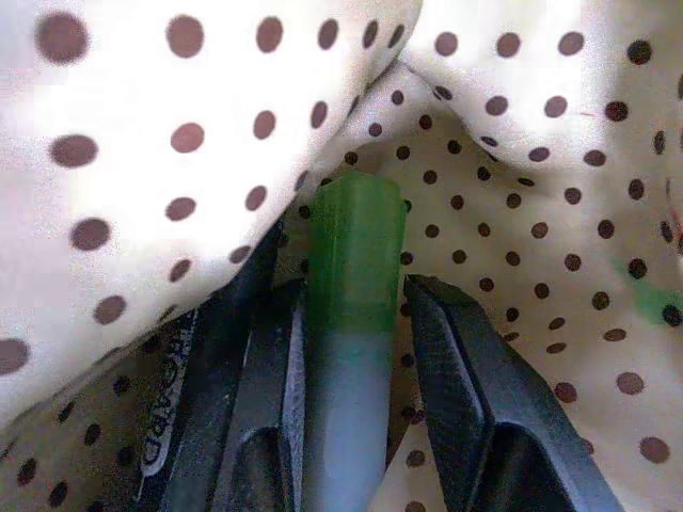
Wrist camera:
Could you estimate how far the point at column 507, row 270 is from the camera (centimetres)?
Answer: 10.1 centimeters
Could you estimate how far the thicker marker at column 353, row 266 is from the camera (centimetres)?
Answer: 9.2 centimeters
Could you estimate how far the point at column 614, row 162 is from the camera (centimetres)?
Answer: 8.4 centimeters
